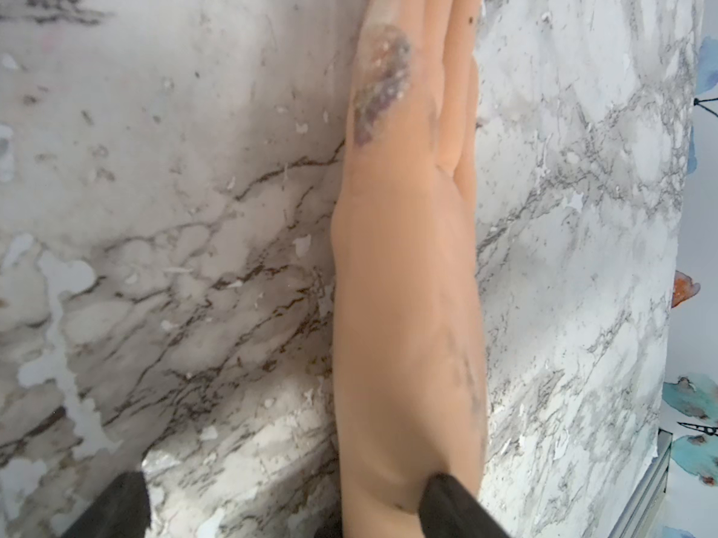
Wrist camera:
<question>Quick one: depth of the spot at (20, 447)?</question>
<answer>7 cm.</answer>
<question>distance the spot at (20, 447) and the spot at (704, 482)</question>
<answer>80 cm.</answer>
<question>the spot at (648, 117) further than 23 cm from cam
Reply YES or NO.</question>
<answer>YES.</answer>
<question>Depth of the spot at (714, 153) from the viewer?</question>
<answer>51 cm.</answer>
